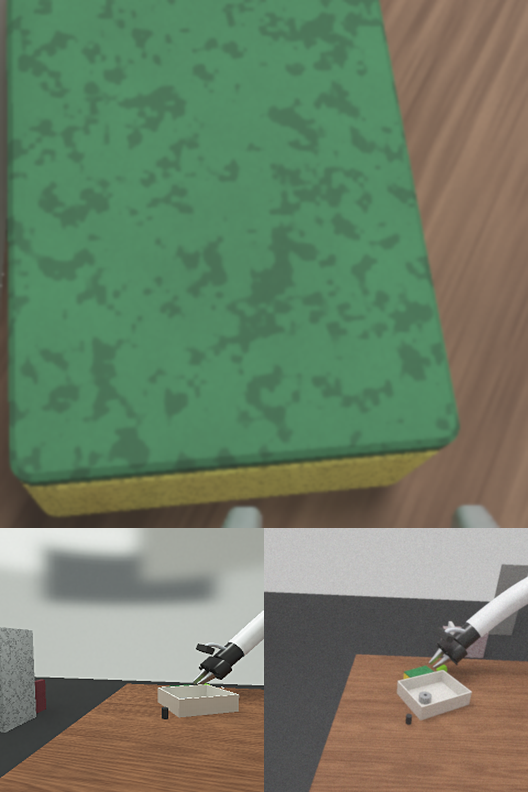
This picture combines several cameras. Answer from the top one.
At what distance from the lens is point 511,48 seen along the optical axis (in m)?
0.202

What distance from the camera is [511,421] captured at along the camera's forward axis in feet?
0.543

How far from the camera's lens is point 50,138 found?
0.139 meters

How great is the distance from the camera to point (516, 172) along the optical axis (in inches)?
7.43

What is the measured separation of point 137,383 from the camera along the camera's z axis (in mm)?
125

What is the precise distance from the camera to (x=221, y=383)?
126 millimetres

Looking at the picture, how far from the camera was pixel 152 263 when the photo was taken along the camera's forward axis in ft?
0.434

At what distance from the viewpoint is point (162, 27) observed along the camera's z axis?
0.150 meters
